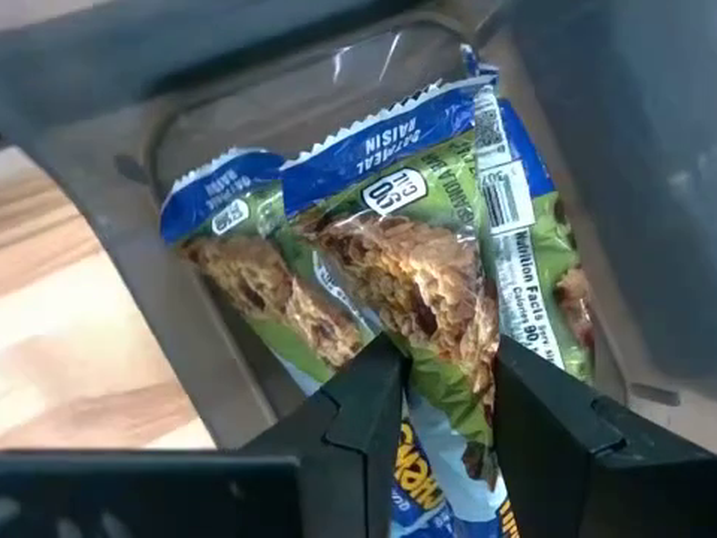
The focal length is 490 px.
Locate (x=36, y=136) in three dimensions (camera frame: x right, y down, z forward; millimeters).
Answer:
(-88, -36, 141)

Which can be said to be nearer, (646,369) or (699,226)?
(699,226)

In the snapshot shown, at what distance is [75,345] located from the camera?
14.6cm

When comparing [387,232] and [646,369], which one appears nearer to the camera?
[387,232]

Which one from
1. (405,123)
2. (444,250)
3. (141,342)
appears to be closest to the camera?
(444,250)

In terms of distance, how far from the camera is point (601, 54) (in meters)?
0.129

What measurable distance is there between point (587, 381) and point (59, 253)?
0.159 metres

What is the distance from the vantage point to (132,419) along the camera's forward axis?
15.0cm

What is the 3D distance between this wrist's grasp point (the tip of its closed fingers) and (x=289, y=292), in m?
0.043

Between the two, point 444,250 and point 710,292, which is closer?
point 444,250

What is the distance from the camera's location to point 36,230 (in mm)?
144

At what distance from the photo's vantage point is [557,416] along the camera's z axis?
0.065m

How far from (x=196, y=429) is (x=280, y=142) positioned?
3.62 inches

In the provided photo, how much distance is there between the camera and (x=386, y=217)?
0.090 metres

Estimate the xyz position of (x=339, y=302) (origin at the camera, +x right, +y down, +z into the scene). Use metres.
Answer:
(-0.004, 0.008, 0.118)

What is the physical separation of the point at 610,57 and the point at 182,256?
129 mm

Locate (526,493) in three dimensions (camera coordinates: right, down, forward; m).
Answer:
(0.027, 0.037, 0.076)

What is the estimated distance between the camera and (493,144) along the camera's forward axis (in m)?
0.140

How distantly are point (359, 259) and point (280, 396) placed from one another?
8.4cm

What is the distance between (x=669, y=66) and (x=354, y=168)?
0.082 metres

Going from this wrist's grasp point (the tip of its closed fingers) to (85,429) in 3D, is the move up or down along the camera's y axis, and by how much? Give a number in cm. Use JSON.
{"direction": "down", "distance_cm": 2.6}

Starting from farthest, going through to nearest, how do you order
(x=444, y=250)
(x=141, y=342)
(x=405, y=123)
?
(x=141, y=342) → (x=405, y=123) → (x=444, y=250)

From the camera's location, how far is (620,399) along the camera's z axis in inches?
6.81

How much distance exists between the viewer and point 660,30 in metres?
0.111

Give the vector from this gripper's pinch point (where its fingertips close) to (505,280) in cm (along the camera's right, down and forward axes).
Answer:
(2.4, -1.6, 3.7)

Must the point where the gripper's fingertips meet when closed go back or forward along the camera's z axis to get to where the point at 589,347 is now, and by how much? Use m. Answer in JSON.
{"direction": "forward", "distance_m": 0.034}

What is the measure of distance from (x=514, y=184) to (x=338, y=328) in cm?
6.9
